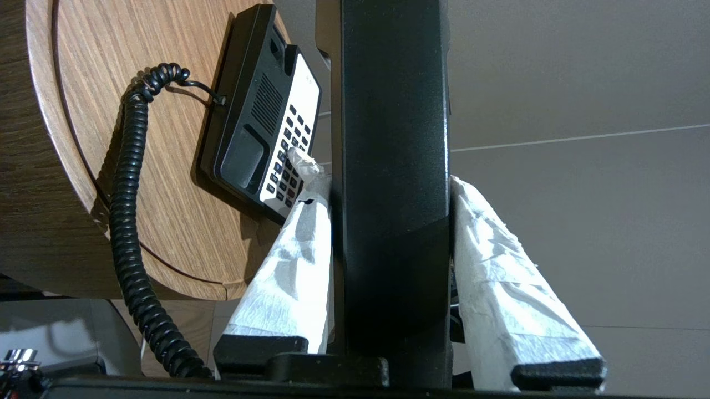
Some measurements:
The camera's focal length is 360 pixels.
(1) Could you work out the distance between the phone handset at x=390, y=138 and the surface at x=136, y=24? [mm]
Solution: 291 mm
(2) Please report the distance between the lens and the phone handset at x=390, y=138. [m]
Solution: 0.10 m
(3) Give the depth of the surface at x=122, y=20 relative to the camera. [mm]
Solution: 273 mm
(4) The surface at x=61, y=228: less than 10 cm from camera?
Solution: No
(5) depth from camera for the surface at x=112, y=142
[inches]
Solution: 10 in
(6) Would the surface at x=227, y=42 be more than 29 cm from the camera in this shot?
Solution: Yes
